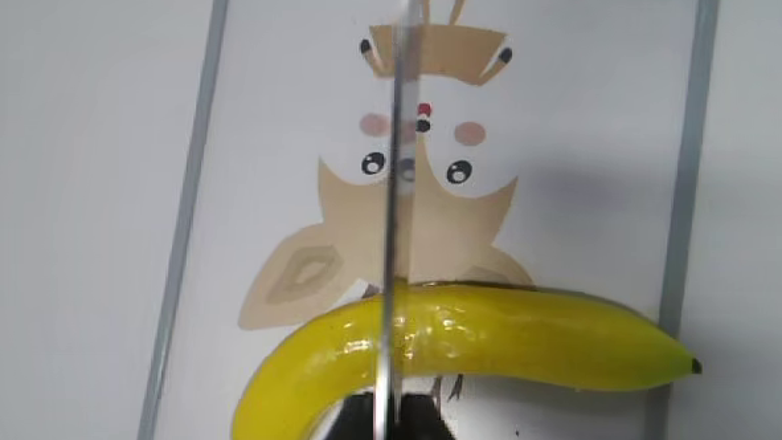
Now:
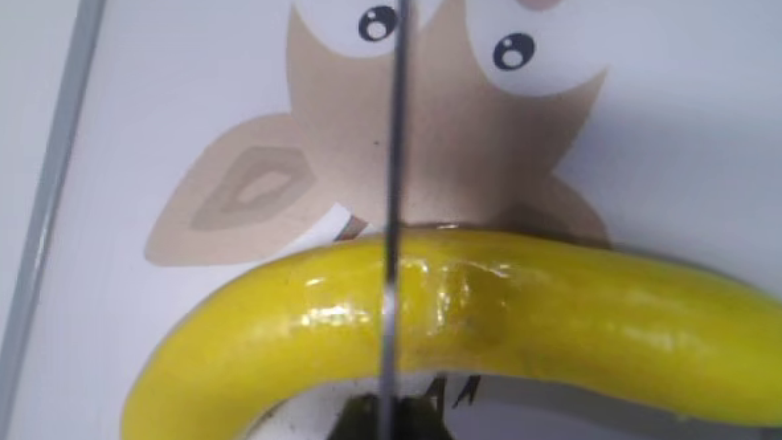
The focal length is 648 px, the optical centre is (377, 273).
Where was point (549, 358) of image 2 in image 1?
[494, 358]
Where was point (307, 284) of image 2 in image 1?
[345, 326]
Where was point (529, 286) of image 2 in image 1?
[478, 316]
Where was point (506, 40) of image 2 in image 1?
[453, 165]
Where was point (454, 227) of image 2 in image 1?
[433, 284]
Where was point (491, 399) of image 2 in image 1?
[471, 395]
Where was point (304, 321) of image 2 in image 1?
[345, 350]
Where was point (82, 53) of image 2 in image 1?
[189, 199]
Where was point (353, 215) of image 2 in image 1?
[370, 284]
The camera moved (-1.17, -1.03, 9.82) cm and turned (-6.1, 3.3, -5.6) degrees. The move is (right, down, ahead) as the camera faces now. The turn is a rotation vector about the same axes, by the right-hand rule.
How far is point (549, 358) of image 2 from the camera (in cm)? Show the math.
In image 1: (494, 358)
Lens distortion: small
Without the rotation = (494, 358) rotated by (6.1, -3.3, 5.6) degrees = (450, 297)
Parallax in x = 450 - 549 = -99 px
Pixels from centre = 450 - 377 = 73 px
Depth = (focal length * move right - pixels from centre * move ahead) / parallax = (648 * (-1.17) - 73 * 9.82) / (-99) = (-758.16 - 716.86) / (-99) = -1475.02 / (-99) = 14.9 cm
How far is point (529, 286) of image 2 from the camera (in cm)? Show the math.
In image 1: (478, 316)
Lens distortion: small
Without the rotation = (478, 316) rotated by (6.1, -3.3, 5.6) degrees = (439, 255)
Parallax in x = 439 - 529 = -90 px
Pixels from centre = 439 - 377 = 62 px
Depth = (focal length * move right - pixels from centre * move ahead) / parallax = (648 * (-1.17) - 62 * 9.82) / (-90) = (-758.16 - 608.84) / (-90) = -1367 / (-90) = 15.2 cm
